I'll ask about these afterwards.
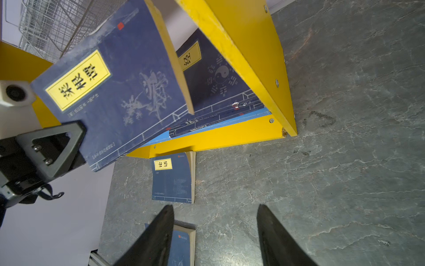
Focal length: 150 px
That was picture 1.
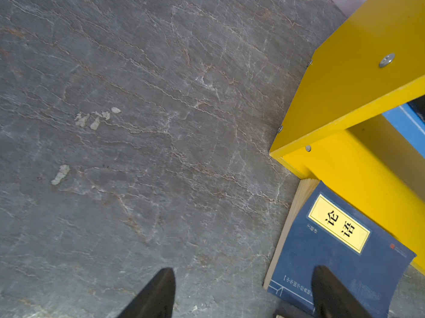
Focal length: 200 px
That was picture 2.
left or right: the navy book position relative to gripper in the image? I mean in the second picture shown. Right
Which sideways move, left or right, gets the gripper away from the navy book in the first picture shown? Right
